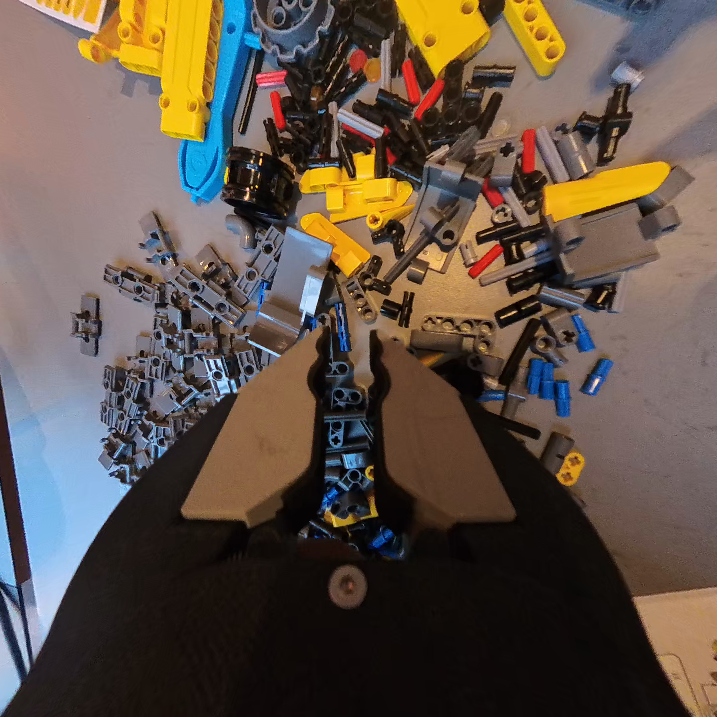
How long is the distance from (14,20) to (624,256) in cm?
34.7

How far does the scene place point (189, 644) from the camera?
0.04 meters

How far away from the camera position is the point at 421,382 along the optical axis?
100 mm

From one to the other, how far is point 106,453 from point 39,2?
0.26 metres

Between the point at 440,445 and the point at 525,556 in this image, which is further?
the point at 440,445

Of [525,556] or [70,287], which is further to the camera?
[70,287]

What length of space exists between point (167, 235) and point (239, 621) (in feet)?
0.64

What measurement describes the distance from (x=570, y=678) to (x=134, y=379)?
0.726ft

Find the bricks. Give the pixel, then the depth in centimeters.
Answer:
[383, 152], 14.0 centimeters

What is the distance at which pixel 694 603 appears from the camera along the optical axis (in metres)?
0.14

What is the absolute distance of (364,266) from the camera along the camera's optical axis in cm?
15.7

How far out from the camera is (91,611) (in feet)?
0.16

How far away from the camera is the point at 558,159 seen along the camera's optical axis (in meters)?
0.13

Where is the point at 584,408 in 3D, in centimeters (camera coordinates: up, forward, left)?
(-2.2, 14.2, -9.8)

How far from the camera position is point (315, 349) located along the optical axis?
114 mm

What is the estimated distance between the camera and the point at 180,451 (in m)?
0.07

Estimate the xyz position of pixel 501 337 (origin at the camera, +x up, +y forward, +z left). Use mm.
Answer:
(9, 146, -64)
